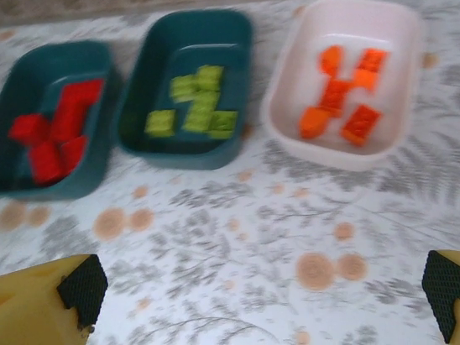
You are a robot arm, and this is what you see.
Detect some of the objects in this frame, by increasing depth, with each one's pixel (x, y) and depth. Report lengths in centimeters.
1. orange toy block: [357, 130], 40.4 cm
2. orange toy block: [314, 122], 40.7 cm
3. orange toy block: [367, 73], 42.5 cm
4. orange toy block: [333, 96], 43.2 cm
5. green toy block: [222, 125], 44.2 cm
6. red toy block: [72, 151], 44.6 cm
7. orange toy block: [331, 60], 44.8 cm
8. red toy block: [372, 60], 44.9 cm
9. red toy block: [44, 159], 44.9 cm
10. red toy block: [30, 129], 45.3 cm
11. green toy block: [159, 123], 45.4 cm
12. green toy block: [198, 117], 45.8 cm
13. green toy block: [211, 99], 47.0 cm
14. red toy block: [69, 119], 47.4 cm
15. green toy block: [208, 77], 47.9 cm
16. green toy block: [182, 88], 48.0 cm
17. red toy block: [87, 92], 49.6 cm
18. dark green plastic tray: [178, 43], 52.9 cm

